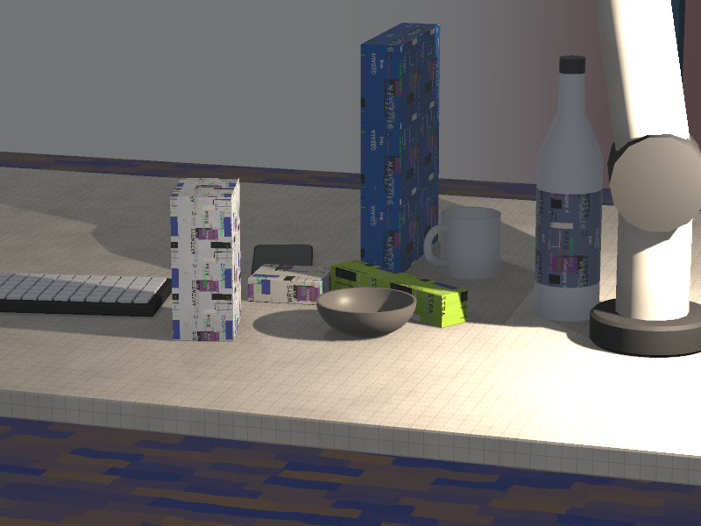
i need the depth for the mug near 467,243
(a) 2.7 m
(b) 4.0 m
(a) 2.7 m
Where along the depth axis is the spot at pixel 675,295, counting from the camera?
(a) 2.4 m
(b) 3.8 m
(a) 2.4 m
distance from camera to the bowl near 366,310?
(a) 2.5 m
(b) 1.4 m
(a) 2.5 m
Estimate the camera's range to the box near 205,259.
(a) 2.4 m
(b) 1.2 m
(a) 2.4 m
Tell me how far into the scene the spot at pixel 598,301 sits, measured from the camera.
(a) 1.4 m
(b) 2.5 m
(b) 2.5 m
Pick the farther one: the spot at pixel 697,220 or the spot at pixel 641,73.
(a) the spot at pixel 641,73
(b) the spot at pixel 697,220
(b) the spot at pixel 697,220
farther from camera: the spot at pixel 291,269 than the spot at pixel 197,514?
(a) No
(b) Yes
(a) No
Let me know the depth of the spot at pixel 690,223.
(a) 1.1 m
(b) 2.4 m
(c) 0.5 m
(d) 0.2 m
(b) 2.4 m
